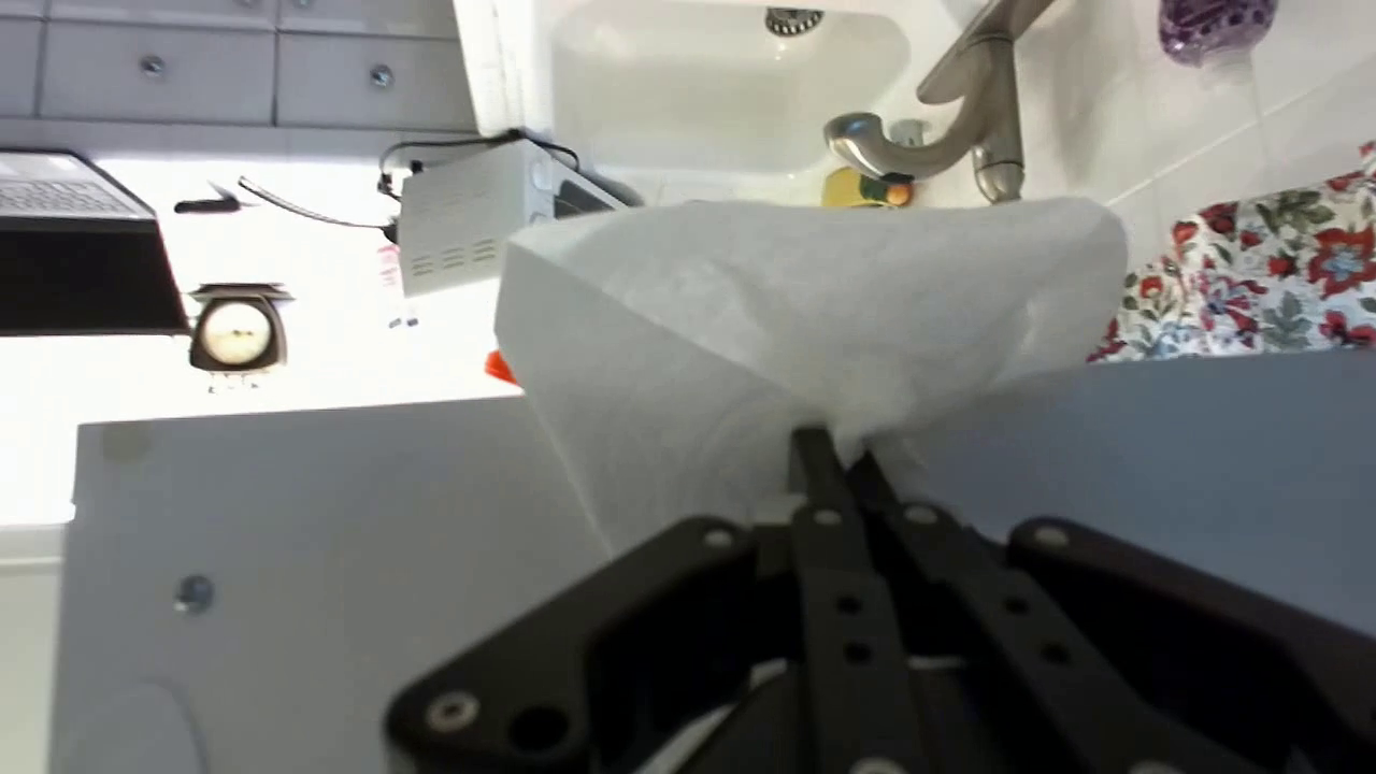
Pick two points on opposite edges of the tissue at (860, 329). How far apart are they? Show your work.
True size ≈ 13.2 cm
Opposite edges: (528, 400), (1123, 274)
Apparent size = √((1123 − 528)² + (400 − 274)²) = 608 px
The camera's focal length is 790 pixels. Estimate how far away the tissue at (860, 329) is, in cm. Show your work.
Depth = focal length × true size / apparent size = 790 × 13.2 / 608 = 17.2 cm
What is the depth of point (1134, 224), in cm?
75.6
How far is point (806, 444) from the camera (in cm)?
15.9
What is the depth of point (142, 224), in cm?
137.0
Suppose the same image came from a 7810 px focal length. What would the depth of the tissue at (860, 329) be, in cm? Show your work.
Depth = focal length × true size / apparent size = 7810 × 13.2 / 608 = 169.6 cm
